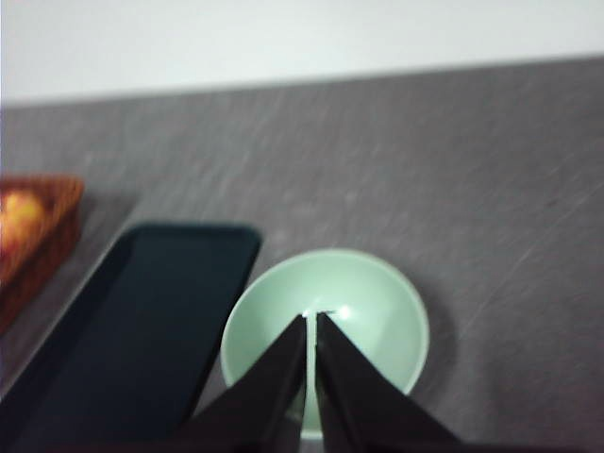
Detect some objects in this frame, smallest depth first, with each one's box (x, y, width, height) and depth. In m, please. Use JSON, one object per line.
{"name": "light green bowl", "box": [221, 249, 208, 190], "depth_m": 0.333}
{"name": "black tray", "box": [0, 225, 260, 228], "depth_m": 0.357}
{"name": "brown wicker basket", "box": [0, 175, 84, 160], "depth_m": 0.410}
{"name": "red yellow fruit", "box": [0, 190, 44, 70], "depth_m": 0.446}

